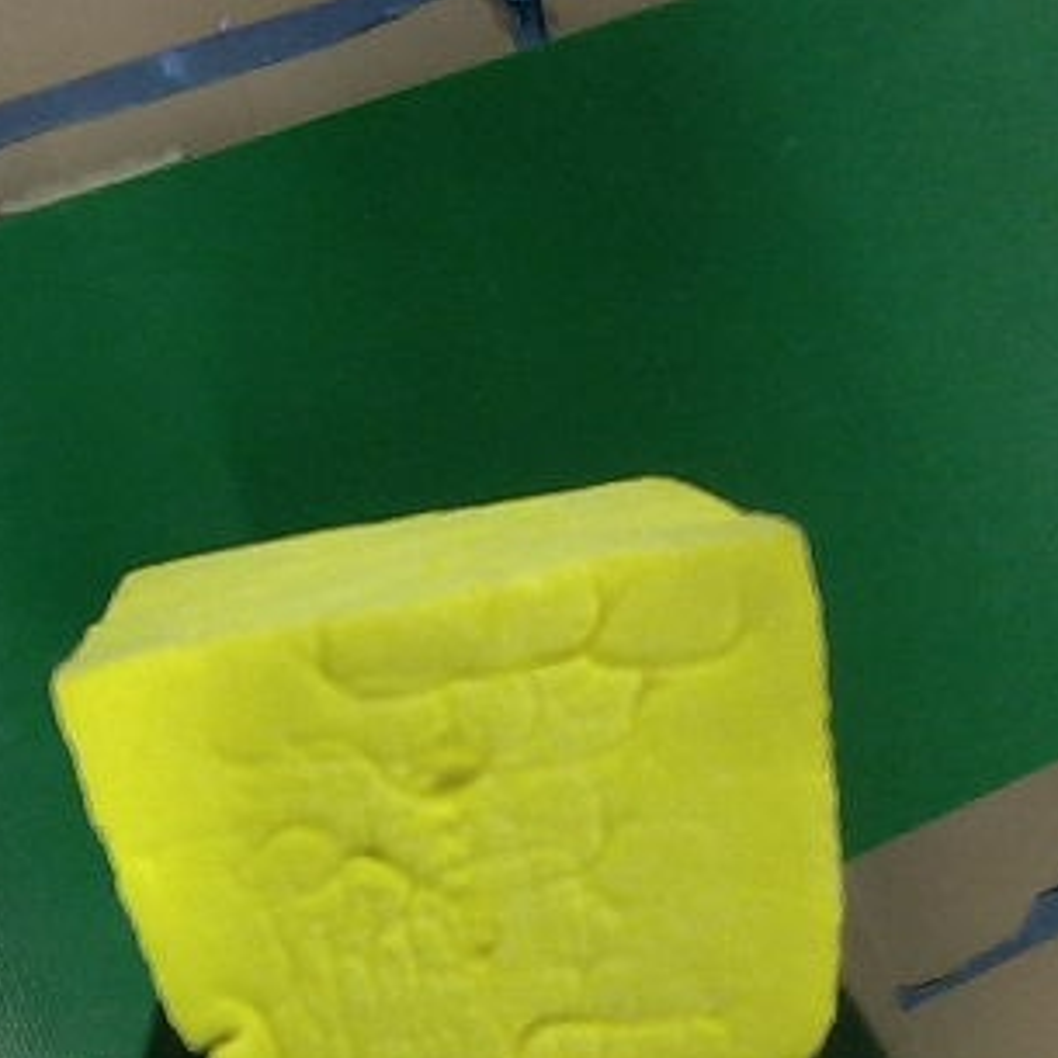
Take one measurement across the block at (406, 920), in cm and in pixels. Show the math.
True size ≈ 5.9 cm
Opposite edges: (150, 970), (842, 836)
Apparent size = √((842 - 150)² + (970 - 836)²) = 705 px
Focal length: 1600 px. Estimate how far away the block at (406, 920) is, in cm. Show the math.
Depth = focal length × true size / apparent size = 1600 × 5.9 / 705 = 13.4 cm
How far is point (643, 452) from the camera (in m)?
0.263
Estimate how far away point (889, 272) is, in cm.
27.4
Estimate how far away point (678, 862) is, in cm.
13.4
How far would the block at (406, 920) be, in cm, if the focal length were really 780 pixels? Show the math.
Depth = focal length × true size / apparent size = 780 × 5.9 / 705 = 6.5 cm
